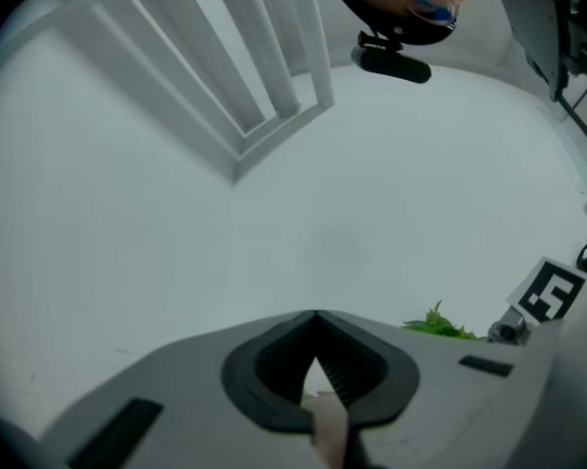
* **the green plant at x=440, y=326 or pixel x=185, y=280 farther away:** pixel x=185, y=280
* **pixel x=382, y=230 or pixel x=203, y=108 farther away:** pixel x=203, y=108
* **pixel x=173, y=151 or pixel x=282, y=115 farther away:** pixel x=282, y=115
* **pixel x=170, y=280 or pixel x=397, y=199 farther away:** pixel x=397, y=199
